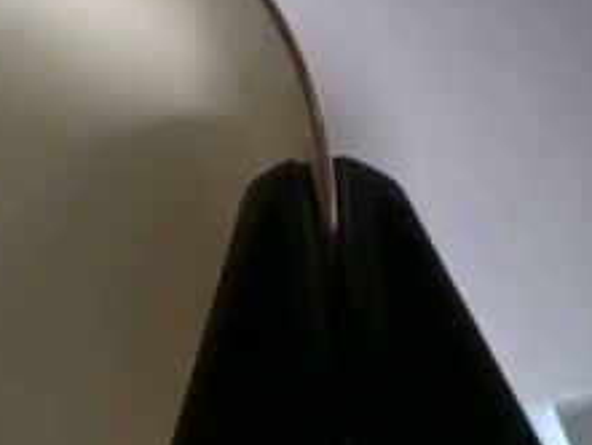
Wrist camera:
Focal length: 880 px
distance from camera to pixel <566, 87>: 17.3 centimeters
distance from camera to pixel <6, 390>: 15.9 centimeters
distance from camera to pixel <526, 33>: 17.4 centimeters
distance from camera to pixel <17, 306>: 16.0 centimeters
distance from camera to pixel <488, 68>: 17.5 centimeters
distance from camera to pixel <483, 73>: 17.5 centimeters
